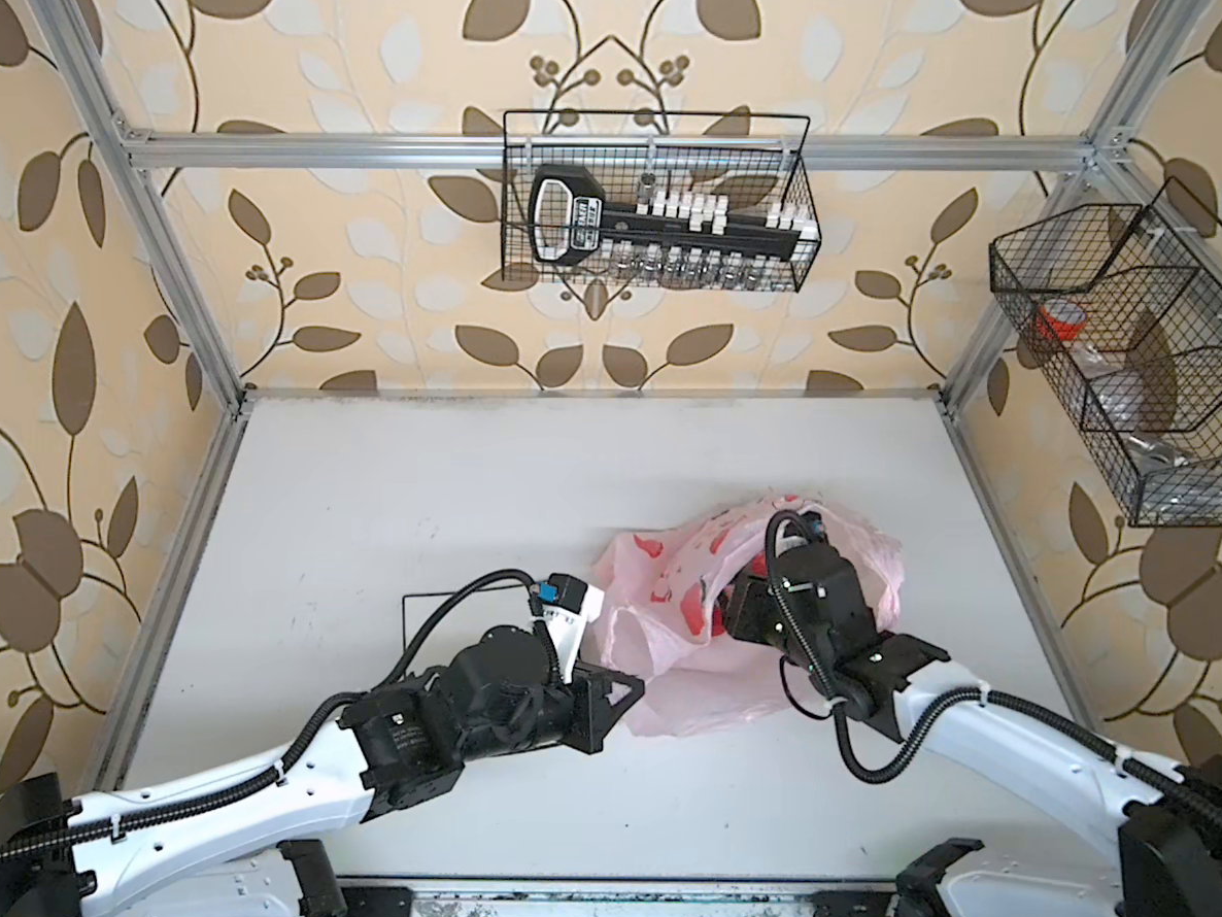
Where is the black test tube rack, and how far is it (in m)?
(666, 235), 0.866 m
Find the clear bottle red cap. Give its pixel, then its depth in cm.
(1142, 411), 81.3 cm
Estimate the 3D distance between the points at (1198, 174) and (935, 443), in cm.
47.6
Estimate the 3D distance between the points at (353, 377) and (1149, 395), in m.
1.060
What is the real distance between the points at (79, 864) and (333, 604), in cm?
57.1
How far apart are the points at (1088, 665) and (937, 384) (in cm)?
48.8
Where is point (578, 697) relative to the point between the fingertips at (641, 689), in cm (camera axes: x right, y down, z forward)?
-6.4, -1.8, -8.4
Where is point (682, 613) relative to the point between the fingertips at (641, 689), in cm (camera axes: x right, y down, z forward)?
5.9, -5.3, 10.9
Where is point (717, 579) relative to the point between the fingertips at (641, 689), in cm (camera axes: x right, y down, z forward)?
8.7, -9.7, 6.3
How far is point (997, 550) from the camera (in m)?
1.047
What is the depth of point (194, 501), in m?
1.161
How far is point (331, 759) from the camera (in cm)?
52.8
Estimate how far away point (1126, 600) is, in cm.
90.5
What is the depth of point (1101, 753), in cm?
48.3
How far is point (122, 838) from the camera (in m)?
0.443
